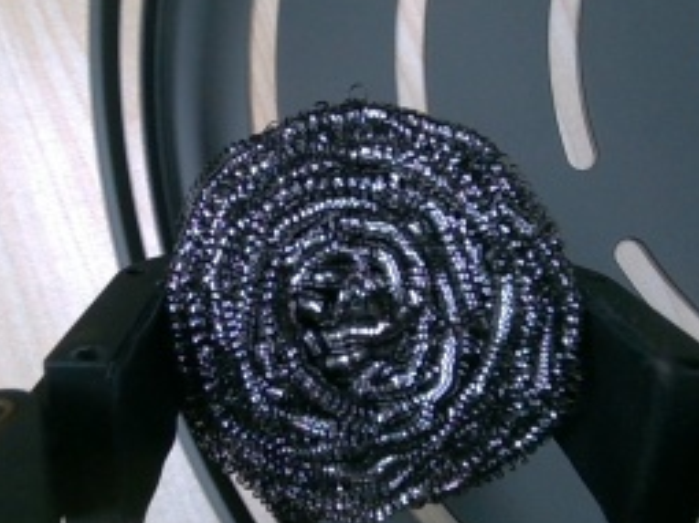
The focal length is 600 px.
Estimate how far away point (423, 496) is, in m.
0.065
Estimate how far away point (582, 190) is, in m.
0.156
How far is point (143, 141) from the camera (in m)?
0.167
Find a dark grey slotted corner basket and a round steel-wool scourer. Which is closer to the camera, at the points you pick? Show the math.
Dark grey slotted corner basket: pixel (692, 149), depth ≈ 15.3 cm
Round steel-wool scourer: pixel (374, 291), depth ≈ 6.4 cm
Depths: 6.4 < 15.3
Closer to the camera: round steel-wool scourer
